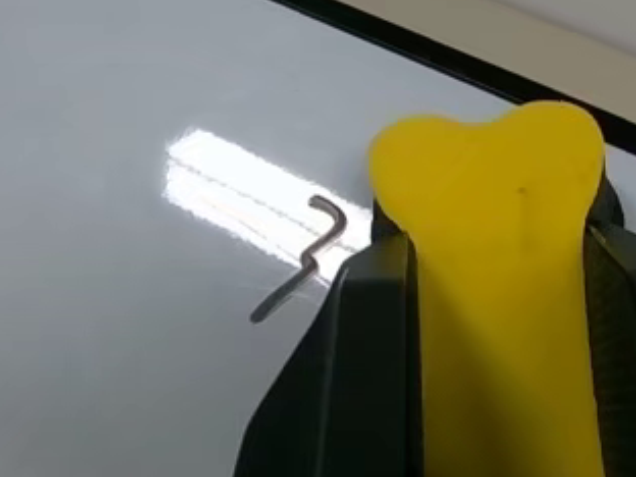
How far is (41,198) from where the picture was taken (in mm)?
140

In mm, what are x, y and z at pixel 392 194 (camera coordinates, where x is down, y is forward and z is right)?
(-6, 105, 10)

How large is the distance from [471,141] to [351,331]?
41mm

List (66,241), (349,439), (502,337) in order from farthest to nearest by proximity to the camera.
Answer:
1. (66,241)
2. (502,337)
3. (349,439)

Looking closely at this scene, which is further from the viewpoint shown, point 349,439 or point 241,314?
point 241,314

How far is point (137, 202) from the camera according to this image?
13.6 centimetres

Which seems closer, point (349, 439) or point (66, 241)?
point (349, 439)

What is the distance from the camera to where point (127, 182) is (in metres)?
0.137

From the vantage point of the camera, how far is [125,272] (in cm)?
13.4

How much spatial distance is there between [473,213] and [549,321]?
17mm

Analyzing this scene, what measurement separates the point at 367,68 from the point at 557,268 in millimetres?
53

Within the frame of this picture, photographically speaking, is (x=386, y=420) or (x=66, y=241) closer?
(x=386, y=420)

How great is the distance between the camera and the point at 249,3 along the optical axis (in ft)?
0.464

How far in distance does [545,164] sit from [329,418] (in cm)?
5.1

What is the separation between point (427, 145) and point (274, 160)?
34mm

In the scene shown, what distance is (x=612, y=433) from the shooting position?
3.29 inches

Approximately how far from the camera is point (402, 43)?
0.450 ft

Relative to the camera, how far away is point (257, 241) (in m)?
0.130

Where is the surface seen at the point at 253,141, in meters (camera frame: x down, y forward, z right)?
(-0.016, 0.134, -0.010)

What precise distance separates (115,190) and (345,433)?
8.3cm

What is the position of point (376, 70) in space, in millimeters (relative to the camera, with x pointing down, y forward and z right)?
(-28, 134, 10)

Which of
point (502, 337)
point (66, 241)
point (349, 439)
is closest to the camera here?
point (349, 439)

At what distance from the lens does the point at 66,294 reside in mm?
135
